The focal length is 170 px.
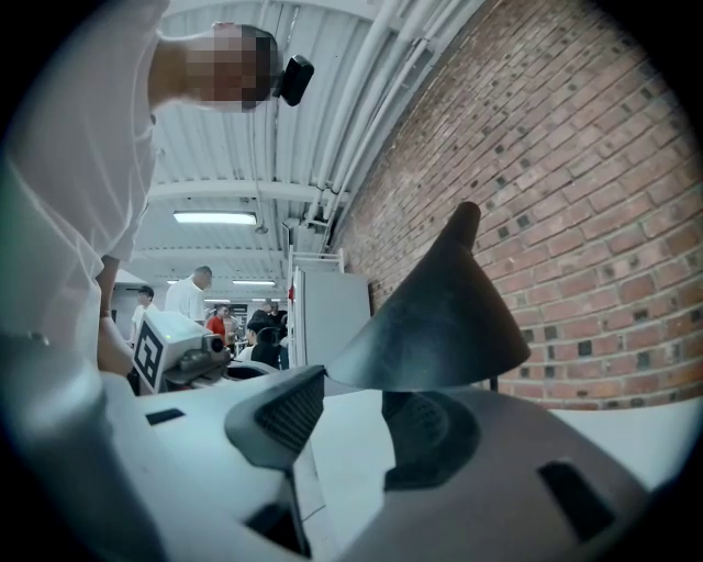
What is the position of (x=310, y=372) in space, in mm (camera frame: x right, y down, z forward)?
(-23, 51, 84)

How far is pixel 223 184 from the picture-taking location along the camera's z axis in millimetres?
1643

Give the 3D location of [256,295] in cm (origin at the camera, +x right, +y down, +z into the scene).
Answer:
(-278.2, 45.0, 446.4)

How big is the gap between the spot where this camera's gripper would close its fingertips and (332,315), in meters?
1.07

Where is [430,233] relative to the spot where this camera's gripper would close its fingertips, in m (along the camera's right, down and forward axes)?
(0.413, -0.299, 0.697)

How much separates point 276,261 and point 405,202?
3.81 meters

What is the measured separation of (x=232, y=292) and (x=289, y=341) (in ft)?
13.33

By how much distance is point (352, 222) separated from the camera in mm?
1924

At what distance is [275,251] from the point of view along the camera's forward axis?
11.963 ft

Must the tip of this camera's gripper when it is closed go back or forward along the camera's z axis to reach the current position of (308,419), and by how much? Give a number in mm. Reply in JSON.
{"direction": "back", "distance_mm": 34}

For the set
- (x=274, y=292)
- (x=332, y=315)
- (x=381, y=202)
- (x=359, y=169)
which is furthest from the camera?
(x=274, y=292)

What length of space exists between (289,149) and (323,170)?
22.14 inches

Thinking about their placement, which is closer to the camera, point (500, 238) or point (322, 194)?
point (500, 238)

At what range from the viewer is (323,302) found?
3.806ft

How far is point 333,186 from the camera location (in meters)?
1.66

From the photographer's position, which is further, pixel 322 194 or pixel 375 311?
pixel 322 194

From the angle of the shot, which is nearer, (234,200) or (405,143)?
(405,143)

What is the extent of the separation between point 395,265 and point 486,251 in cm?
60.1

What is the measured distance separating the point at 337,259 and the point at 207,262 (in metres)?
3.88

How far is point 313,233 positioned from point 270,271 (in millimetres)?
2543

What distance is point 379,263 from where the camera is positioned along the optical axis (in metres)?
1.29

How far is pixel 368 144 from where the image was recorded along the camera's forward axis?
1252mm

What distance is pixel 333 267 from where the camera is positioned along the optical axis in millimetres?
2106

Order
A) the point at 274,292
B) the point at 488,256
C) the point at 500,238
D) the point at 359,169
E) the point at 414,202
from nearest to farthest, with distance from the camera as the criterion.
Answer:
the point at 500,238 < the point at 488,256 < the point at 414,202 < the point at 359,169 < the point at 274,292

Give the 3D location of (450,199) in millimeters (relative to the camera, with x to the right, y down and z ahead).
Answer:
(462, -380, 667)

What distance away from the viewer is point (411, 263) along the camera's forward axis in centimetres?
94.3

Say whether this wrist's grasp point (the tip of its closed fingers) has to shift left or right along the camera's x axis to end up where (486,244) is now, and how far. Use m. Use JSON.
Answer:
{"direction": "right", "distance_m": 0.513}
